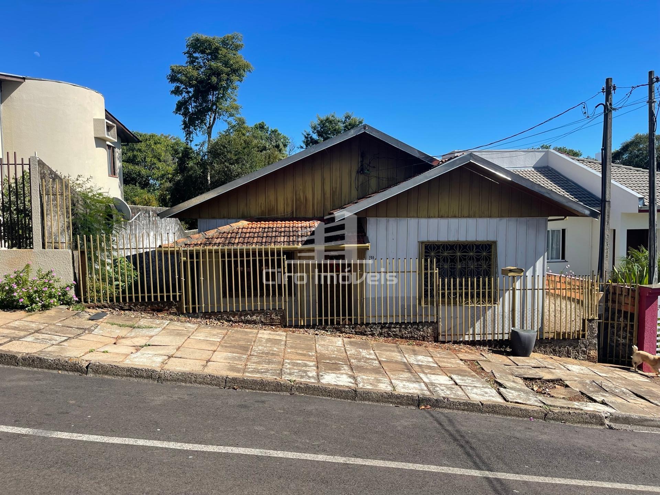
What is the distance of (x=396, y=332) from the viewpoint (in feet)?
27.8

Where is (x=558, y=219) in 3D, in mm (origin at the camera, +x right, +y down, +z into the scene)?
(5428, -667, 9836)

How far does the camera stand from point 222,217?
34.5 ft

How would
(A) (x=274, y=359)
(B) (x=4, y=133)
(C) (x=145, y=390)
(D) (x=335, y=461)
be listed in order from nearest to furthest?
(D) (x=335, y=461), (C) (x=145, y=390), (A) (x=274, y=359), (B) (x=4, y=133)

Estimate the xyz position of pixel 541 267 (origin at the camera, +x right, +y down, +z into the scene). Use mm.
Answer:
(4631, 439, 9031)

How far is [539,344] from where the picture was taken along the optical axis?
8.87 meters

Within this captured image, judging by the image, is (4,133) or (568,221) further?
(568,221)

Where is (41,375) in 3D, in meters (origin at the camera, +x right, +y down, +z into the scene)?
(-3.50, 1.55, 5.02)

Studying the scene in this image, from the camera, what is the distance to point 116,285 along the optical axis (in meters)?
8.04

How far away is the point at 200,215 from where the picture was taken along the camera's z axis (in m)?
10.5

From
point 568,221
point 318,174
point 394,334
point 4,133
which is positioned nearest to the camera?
point 394,334

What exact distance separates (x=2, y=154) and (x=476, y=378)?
14.4 m

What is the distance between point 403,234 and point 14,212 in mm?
7533

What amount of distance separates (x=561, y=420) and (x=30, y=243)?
30.0 feet

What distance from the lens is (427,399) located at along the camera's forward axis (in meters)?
5.31

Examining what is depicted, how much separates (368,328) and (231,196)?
4.87 meters

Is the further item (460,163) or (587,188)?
(587,188)

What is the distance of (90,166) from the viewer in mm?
14945

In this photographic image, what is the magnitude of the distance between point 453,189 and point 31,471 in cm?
809

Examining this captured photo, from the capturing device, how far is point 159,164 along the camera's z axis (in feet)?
91.6

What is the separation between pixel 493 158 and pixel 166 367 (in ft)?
59.7

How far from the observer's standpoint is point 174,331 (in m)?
7.07

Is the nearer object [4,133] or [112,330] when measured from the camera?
[112,330]
